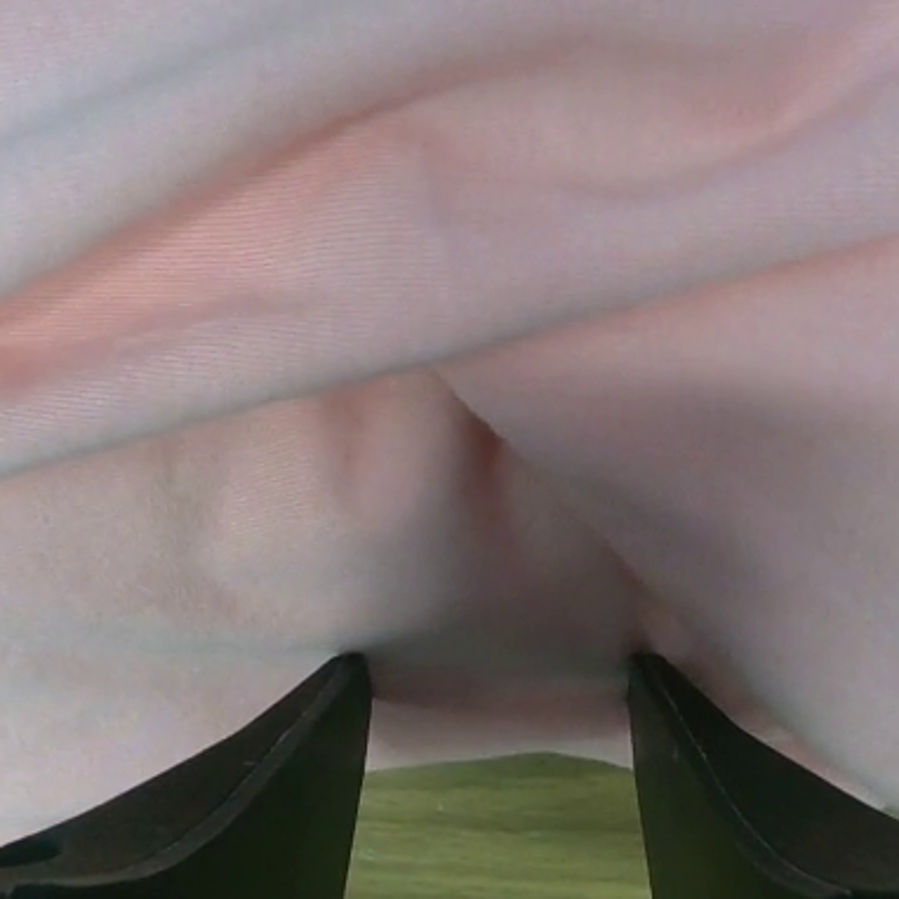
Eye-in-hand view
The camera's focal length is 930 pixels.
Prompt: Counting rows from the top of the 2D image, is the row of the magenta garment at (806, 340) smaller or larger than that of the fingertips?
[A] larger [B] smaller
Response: B

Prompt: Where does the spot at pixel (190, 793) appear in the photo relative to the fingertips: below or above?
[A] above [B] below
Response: B

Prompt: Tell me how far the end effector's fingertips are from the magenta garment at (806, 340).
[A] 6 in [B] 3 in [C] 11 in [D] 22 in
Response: B

